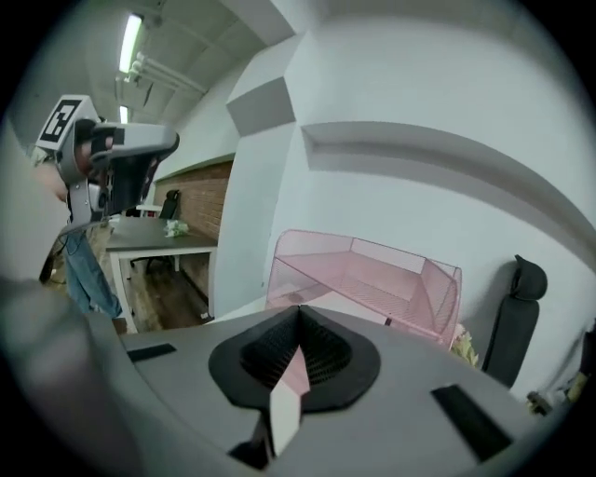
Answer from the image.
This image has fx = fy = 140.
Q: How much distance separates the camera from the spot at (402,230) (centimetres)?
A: Roughly 48.9 cm from the viewpoint.
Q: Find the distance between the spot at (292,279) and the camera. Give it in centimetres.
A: Roughly 25.1 cm.
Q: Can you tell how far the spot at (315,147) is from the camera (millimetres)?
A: That's 672 mm.
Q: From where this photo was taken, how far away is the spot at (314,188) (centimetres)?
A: I'd estimate 67.9 cm.
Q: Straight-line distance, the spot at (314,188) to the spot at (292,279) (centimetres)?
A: Straight line: 54.3 cm.
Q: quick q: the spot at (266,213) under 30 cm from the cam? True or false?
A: False.
